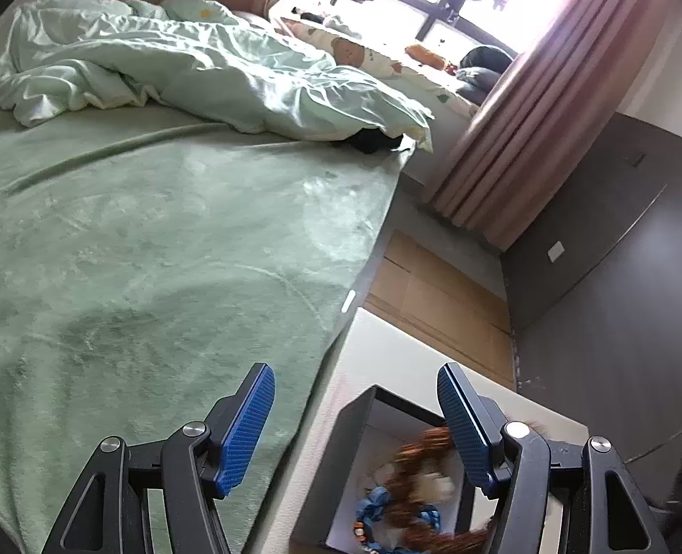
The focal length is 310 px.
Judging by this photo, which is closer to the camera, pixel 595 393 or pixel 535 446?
pixel 535 446

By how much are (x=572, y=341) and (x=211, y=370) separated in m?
1.105

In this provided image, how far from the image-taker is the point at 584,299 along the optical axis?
0.866 meters

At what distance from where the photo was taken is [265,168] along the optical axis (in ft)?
1.427

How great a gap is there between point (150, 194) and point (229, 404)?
0.314m

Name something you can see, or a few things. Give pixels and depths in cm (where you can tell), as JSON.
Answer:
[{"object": "blue braided bracelet", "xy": [377, 514]}, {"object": "dark wall", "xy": [628, 264]}, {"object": "black box", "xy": [346, 443], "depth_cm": 17.6}, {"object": "green blanket", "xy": [126, 264], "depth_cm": 23.1}]

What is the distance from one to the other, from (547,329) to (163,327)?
123.7 centimetres

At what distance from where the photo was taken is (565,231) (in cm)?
114.8

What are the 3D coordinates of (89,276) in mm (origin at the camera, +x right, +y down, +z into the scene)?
(-221, -2, 205)

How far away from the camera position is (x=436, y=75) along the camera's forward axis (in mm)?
1564

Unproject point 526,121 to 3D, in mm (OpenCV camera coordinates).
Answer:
(866, -748, 1130)

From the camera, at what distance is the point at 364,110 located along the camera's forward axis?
610mm

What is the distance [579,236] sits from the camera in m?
1.032

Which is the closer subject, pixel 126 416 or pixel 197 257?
pixel 126 416

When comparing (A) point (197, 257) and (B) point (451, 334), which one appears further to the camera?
(B) point (451, 334)

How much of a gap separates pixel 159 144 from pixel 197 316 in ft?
1.015

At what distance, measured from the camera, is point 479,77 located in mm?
1253

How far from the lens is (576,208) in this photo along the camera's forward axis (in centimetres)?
111.4
